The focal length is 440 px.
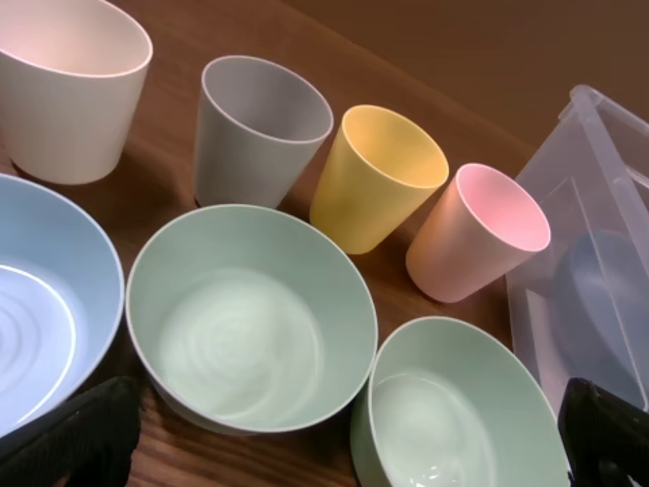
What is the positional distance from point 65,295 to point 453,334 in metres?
0.204

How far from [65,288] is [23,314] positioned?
1.9 cm

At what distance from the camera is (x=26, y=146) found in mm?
235

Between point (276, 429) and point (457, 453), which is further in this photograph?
point (457, 453)

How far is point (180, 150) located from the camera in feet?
1.032

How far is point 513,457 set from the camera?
23.9 cm

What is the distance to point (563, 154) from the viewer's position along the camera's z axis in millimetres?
329

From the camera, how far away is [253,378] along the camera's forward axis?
231 mm

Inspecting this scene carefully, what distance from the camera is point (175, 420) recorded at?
0.206 meters

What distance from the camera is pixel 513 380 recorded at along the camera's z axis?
251 mm

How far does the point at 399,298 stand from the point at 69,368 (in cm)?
19.9

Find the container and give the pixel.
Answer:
(623, 175)

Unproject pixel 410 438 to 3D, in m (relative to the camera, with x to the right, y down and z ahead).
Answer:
(0.048, 0.109, 0.241)

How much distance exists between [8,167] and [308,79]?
28.4cm

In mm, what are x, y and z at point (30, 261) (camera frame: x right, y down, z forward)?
(-138, 9, 215)

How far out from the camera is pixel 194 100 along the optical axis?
0.356m

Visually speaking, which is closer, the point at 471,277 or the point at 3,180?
the point at 3,180

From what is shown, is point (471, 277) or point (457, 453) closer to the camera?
point (457, 453)
